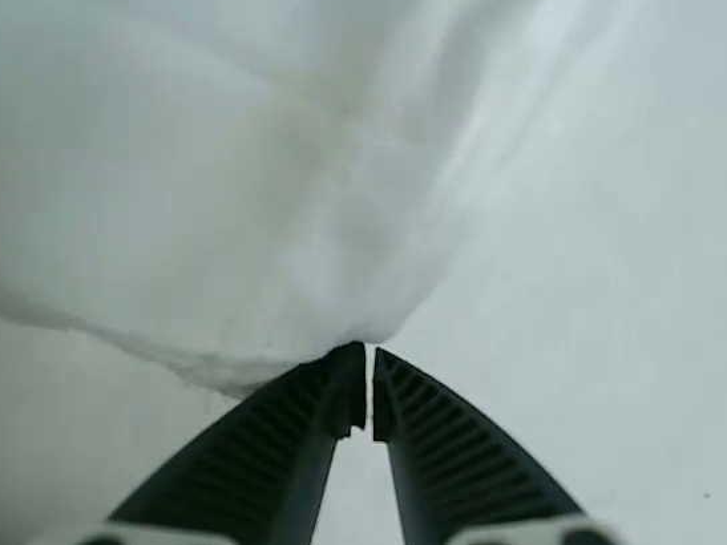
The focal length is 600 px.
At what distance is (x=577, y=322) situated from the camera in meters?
0.130

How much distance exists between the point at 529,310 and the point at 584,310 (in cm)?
1.2

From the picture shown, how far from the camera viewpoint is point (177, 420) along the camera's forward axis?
14.5cm

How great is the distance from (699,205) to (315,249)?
80 millimetres

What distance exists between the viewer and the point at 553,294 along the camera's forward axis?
0.422 feet

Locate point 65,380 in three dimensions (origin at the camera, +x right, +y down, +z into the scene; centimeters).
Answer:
(-6.9, 2.5, 14.3)

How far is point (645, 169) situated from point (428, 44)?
0.050 m

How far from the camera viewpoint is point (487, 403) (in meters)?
0.138

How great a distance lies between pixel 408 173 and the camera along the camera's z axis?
123 mm

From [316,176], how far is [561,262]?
0.055m

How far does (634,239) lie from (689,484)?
6.5 centimetres

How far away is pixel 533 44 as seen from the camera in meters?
0.113

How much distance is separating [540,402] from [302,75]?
88mm

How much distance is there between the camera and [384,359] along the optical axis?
0.128 metres

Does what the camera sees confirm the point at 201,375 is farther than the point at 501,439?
Yes

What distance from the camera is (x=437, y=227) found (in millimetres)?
126

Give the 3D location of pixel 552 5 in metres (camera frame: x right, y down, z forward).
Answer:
(0.035, -0.050, 0.111)

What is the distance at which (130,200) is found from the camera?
12.9cm

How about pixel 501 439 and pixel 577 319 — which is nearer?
pixel 501 439

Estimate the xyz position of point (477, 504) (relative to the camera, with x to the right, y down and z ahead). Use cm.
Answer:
(1.6, 3.3, 8.5)

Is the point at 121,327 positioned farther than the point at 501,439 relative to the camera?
Yes
